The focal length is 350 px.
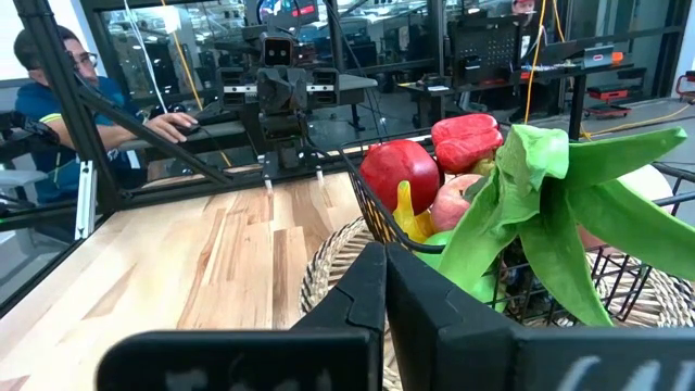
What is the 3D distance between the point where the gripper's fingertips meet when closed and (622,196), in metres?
0.116

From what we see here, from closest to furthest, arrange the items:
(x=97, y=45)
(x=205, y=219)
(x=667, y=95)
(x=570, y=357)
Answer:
(x=570, y=357) < (x=205, y=219) < (x=97, y=45) < (x=667, y=95)

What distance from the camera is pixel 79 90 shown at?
0.605m

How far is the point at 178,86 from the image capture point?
344.9 cm

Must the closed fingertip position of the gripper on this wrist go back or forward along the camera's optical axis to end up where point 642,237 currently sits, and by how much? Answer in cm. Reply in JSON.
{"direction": "forward", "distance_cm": 4.1}

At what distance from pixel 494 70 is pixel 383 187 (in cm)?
225.5

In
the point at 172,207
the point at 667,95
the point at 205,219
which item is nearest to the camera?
the point at 205,219

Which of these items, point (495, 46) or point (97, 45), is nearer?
point (495, 46)

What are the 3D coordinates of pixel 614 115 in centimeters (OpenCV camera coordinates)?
(271.1, -82.9, 363.9)

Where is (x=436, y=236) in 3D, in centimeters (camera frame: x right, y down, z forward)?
(6.8, 3.4, 29.2)

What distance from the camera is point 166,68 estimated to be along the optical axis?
3394 mm

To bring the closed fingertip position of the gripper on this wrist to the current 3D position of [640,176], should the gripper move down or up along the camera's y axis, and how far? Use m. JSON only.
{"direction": "up", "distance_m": 0.032}

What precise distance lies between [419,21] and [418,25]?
0.041 m

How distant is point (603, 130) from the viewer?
3.375 metres

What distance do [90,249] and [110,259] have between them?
68 millimetres

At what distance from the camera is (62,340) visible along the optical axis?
0.357 metres

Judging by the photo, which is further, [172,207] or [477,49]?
[477,49]

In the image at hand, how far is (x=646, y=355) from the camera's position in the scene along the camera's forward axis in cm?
3.5

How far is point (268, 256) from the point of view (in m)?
0.465

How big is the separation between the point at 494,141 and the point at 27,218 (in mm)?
830

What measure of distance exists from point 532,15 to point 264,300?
2575mm

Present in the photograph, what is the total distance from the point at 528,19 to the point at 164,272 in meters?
2.517

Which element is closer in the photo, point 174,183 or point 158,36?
point 174,183

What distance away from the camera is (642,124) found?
11.108 ft

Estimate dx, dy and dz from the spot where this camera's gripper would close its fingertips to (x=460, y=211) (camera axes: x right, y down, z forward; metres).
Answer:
(0.083, -0.004, 0.200)

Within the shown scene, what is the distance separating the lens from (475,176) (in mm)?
343

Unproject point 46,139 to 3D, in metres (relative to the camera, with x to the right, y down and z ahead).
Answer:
(-0.713, -0.128, 0.804)
